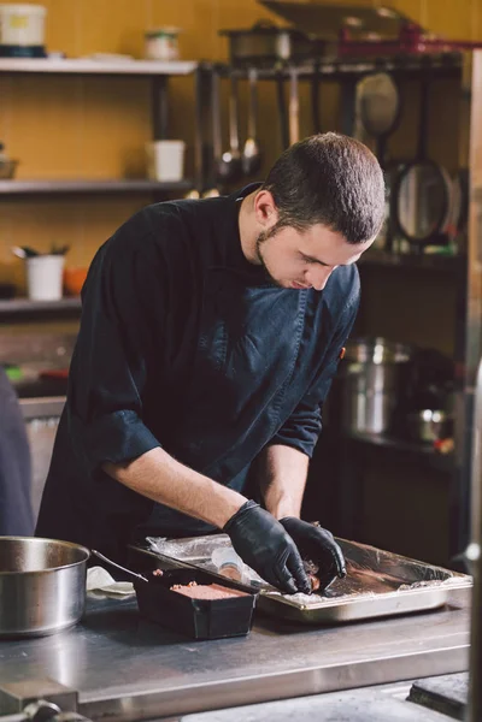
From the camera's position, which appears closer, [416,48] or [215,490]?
[215,490]

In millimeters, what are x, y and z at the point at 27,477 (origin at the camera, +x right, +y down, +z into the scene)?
(-494, 268, 4196)

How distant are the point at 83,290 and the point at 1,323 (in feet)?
11.9

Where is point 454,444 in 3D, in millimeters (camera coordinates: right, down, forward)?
(664, 260, 5644)

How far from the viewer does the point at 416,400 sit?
599 cm

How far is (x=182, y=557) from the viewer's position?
309 centimetres

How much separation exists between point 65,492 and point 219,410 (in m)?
0.38

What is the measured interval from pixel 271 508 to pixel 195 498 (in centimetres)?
50

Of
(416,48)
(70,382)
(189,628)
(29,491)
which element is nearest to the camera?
(189,628)

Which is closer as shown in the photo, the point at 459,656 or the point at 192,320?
the point at 459,656

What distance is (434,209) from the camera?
5.86m

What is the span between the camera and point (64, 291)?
674 centimetres

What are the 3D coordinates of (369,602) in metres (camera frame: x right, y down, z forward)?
(0.19, 0.36, 2.71)

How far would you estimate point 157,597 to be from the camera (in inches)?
105

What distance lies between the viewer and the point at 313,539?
2.93 metres

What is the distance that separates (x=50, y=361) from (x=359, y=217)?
4022 mm

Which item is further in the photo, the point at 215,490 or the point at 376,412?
the point at 376,412

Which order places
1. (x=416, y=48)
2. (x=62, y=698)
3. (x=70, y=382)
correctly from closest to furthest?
1. (x=62, y=698)
2. (x=70, y=382)
3. (x=416, y=48)

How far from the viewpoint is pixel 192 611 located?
2.58 metres

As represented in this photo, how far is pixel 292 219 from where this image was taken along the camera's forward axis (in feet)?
9.53

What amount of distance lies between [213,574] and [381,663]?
34 cm

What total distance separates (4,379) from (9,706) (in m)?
1.97

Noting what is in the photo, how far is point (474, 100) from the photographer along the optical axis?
5.37 metres
